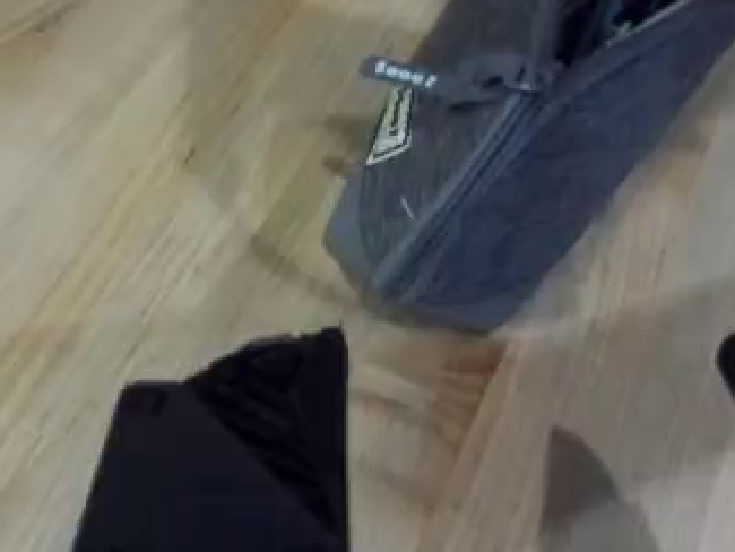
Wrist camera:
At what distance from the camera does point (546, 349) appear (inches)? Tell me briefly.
Around 12.6 in.
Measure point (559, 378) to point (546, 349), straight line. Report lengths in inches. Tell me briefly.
About 0.5 in apart.
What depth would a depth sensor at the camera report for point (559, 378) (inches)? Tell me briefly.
The depth is 12.4 in.
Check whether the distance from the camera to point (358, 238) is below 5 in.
no
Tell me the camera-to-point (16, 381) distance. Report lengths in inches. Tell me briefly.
Roughly 10.9 in.
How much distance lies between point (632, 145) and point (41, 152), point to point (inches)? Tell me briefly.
Around 8.7 in, point to point.
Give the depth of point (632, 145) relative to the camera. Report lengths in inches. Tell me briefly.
Estimated at 11.4 in.
